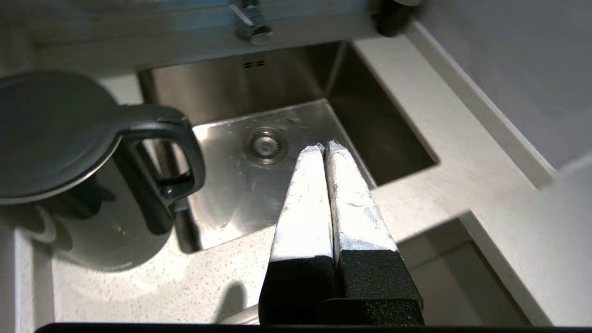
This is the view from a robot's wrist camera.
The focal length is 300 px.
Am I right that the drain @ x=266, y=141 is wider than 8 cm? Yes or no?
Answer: yes
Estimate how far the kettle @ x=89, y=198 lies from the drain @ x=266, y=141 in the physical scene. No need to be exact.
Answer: distance from the drain @ x=266, y=141 to the kettle @ x=89, y=198 is roughly 58 cm
